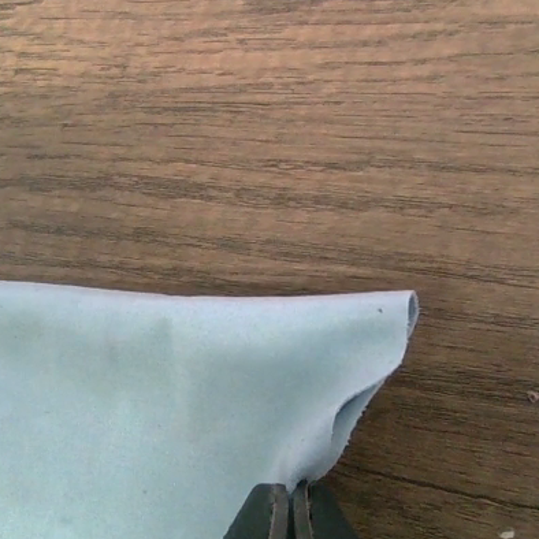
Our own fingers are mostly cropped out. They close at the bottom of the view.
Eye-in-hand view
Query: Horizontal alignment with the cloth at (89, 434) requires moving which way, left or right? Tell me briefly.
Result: Left, no doubt.
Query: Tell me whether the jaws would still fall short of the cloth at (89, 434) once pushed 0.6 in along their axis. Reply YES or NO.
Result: YES
